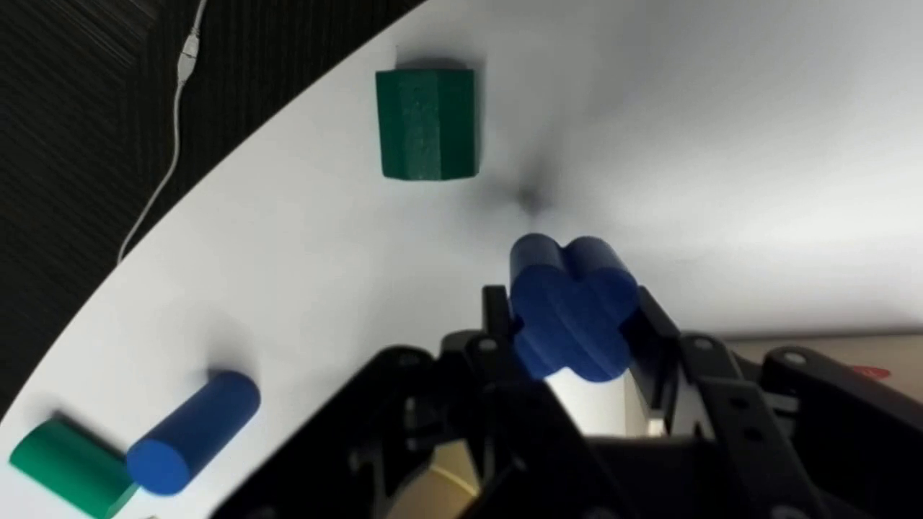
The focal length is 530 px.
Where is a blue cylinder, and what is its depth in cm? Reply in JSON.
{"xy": [194, 432], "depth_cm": 23.9}
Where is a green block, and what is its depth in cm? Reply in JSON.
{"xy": [426, 125], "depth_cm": 18.4}
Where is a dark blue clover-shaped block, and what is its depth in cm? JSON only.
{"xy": [570, 321], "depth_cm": 14.8}
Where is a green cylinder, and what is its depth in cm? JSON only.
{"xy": [73, 468], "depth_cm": 28.9}
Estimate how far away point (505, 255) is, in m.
0.240
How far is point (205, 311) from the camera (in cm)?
26.9
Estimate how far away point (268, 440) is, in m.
0.290
